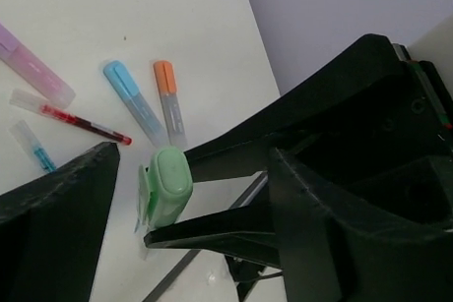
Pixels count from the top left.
Compute the distance along the gripper's forward axis from the finger tips to the blue highlighter at 132,99. [cm] Answer: 21.5 centimeters.
Robot, is the red pen at 78,122 under 47 centimeters from your finger tips? True or false? Answer: True.
how far sideways is the blue highlighter at 132,99 from the tool tip
[cm] Answer: 8.2 centimeters left.
How far forward along the gripper's pointing direction does the lilac highlighter at 13,55 sit relative to the gripper's fingertips? [cm] Answer: 17.5 centimeters.
In the photo, does the lilac highlighter at 13,55 appear to the left of the hand? True or false? Answer: True.
